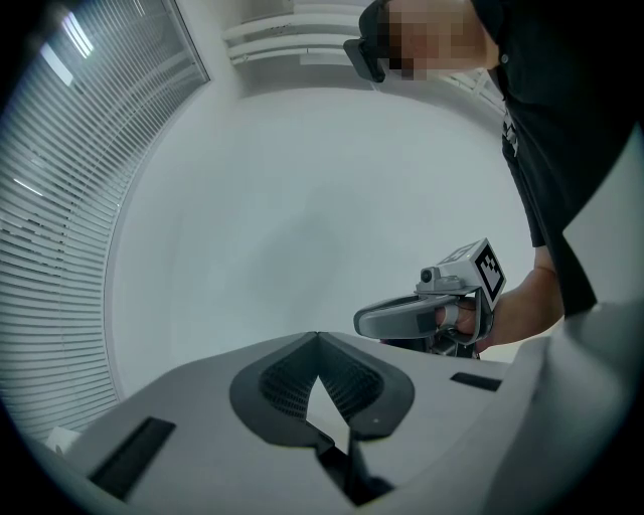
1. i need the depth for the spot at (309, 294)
51.2 cm.
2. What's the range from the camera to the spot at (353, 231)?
55.2 cm.
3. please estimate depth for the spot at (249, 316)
50.0 cm.
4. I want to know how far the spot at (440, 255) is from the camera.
52.9 cm.
